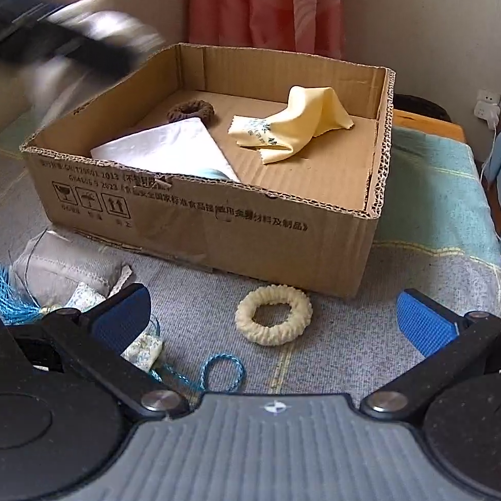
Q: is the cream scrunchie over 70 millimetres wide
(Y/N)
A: N
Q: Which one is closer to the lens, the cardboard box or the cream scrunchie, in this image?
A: the cardboard box
